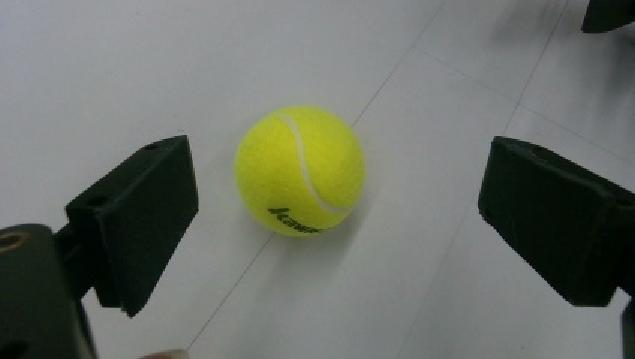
### Width across the ball, please. In millimeters, please. A rough figure will do. Number only.
61

